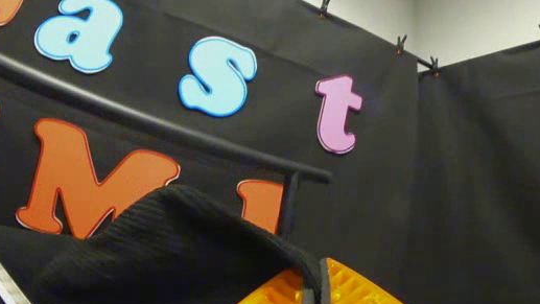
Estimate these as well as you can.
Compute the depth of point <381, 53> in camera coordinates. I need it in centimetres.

118.8 cm

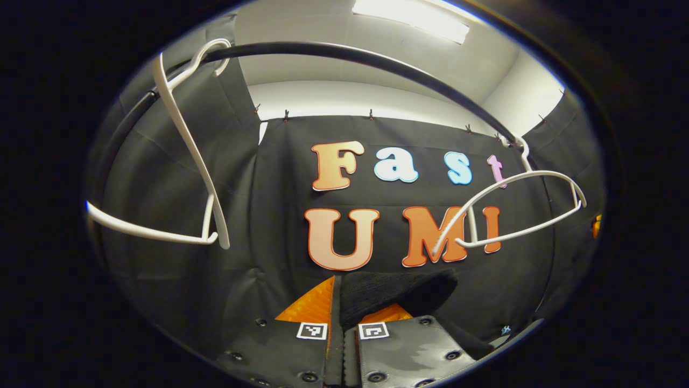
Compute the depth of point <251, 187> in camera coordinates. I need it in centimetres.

77.7 cm

